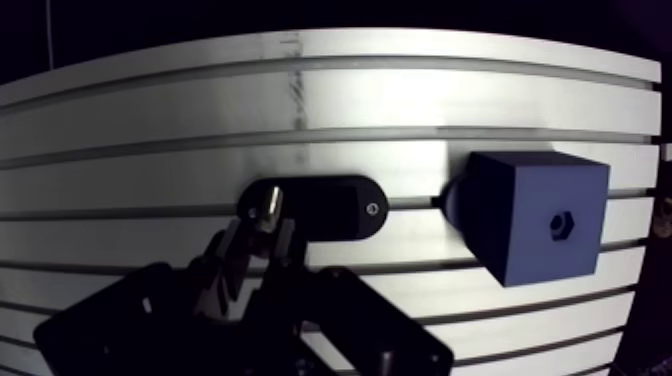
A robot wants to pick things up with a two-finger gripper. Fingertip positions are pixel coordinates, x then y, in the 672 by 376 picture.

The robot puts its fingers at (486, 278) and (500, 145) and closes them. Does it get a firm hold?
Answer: Yes

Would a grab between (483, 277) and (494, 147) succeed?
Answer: Yes

